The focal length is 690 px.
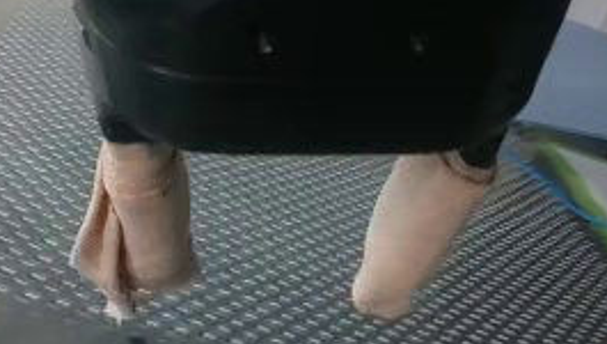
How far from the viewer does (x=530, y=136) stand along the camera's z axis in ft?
3.726

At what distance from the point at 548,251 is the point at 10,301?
585 mm

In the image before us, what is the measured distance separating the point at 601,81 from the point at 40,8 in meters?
1.022

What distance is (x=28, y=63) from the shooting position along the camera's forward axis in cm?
70.3

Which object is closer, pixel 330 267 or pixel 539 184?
pixel 330 267

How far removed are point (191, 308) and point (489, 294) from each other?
1.014ft

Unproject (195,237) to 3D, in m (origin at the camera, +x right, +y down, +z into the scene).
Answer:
(-0.087, 0.052, 0.554)

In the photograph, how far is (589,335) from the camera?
663mm

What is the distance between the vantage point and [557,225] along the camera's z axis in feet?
2.831

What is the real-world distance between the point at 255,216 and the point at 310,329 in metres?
0.142

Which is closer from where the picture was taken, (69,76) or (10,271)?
(10,271)

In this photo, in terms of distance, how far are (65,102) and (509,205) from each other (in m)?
0.526

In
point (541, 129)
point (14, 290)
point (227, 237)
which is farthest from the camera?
point (541, 129)

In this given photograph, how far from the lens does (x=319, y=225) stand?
65.0 cm

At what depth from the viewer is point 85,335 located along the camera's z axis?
0.411 meters

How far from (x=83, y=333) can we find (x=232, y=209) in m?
0.225

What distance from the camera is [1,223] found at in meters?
0.474

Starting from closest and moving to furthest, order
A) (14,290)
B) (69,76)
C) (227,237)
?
(14,290), (227,237), (69,76)

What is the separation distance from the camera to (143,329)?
0.435 meters

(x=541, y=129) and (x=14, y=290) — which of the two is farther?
(x=541, y=129)

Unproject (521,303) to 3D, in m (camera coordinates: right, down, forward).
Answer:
(0.202, 0.123, 0.664)

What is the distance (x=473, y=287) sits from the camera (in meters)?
0.656

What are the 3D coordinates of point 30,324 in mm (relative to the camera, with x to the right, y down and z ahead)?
(-164, 91, 402)
